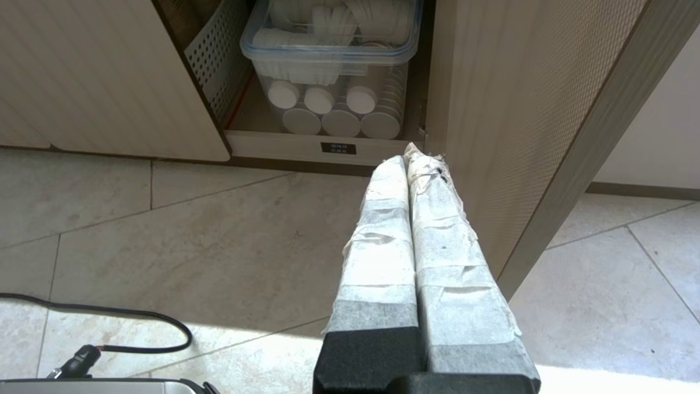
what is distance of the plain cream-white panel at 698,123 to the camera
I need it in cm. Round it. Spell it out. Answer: Sixty-three centimetres.
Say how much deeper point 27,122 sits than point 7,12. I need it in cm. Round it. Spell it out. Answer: Twenty-five centimetres.
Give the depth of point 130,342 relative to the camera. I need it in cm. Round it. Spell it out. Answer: Seventy-five centimetres.
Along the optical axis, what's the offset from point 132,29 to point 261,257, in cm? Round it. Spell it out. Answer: Nineteen centimetres.
